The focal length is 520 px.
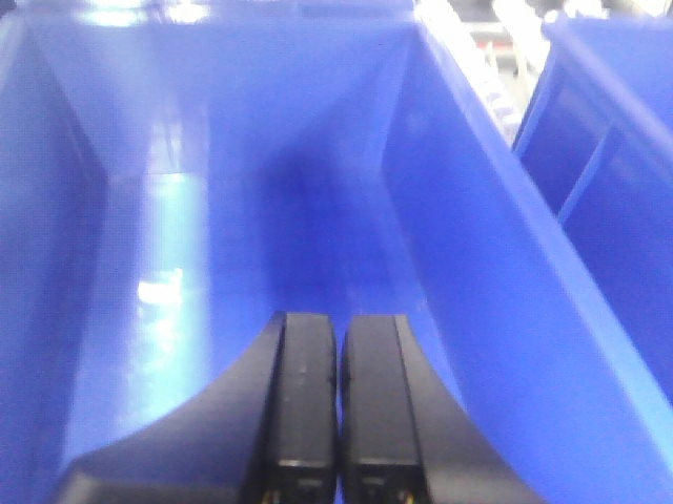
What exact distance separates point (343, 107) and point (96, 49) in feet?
0.719

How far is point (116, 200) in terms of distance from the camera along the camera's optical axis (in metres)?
0.503

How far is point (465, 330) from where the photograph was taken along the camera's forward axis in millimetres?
387

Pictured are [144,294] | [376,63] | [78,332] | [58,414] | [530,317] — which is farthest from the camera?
[376,63]

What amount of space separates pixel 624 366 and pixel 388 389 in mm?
204

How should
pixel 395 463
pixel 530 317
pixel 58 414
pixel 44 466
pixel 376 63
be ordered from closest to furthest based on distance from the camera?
pixel 395 463
pixel 530 317
pixel 44 466
pixel 58 414
pixel 376 63

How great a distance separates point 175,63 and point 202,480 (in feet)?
1.429

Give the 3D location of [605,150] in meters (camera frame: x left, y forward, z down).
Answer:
(-0.223, 0.416, -0.062)

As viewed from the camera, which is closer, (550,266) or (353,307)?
(550,266)

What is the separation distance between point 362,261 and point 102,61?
27.9cm

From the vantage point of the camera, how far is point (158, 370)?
391mm

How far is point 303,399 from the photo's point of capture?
0.091 metres

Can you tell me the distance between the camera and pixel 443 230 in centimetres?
41.7

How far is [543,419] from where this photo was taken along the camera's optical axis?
29.9 cm

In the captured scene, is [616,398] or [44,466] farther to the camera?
[44,466]

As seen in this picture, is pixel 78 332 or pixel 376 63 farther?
pixel 376 63

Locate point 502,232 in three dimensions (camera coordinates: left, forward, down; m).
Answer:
(-0.113, 0.331, 0.002)

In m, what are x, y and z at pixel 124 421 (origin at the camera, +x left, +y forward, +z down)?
(0.138, 0.364, 0.134)

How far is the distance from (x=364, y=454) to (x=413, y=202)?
0.409 m

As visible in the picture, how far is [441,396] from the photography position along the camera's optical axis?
0.286 ft

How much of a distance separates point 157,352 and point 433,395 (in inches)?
13.85

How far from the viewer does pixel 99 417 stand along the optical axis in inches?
14.33

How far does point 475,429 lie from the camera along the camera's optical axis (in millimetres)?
80
